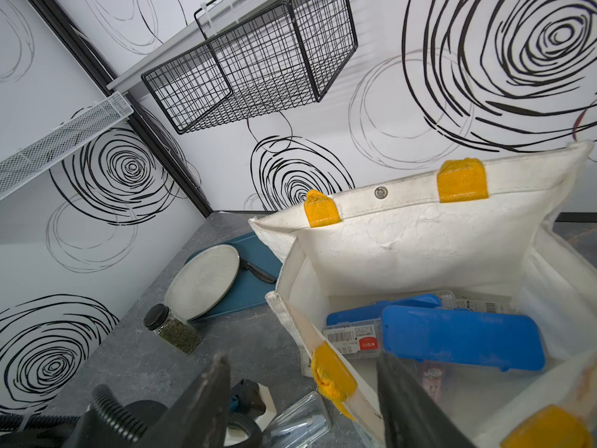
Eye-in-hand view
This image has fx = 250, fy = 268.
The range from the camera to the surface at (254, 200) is 79.5 centimeters.
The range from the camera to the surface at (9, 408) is 56.6 centimeters.
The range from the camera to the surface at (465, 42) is 32.6 centimeters.
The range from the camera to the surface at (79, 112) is 64.8 centimeters.
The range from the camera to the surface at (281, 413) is 35.8 centimeters.
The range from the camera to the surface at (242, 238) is 68.4 centimeters.
